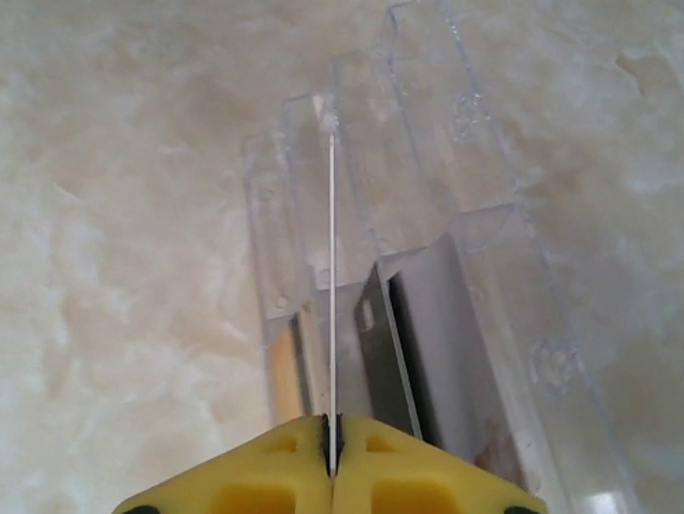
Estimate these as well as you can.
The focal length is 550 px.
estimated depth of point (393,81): 32.6 cm
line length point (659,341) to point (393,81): 19.9 cm
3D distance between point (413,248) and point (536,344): 7.4 cm
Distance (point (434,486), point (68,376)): 23.6 cm
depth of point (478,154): 30.1 cm
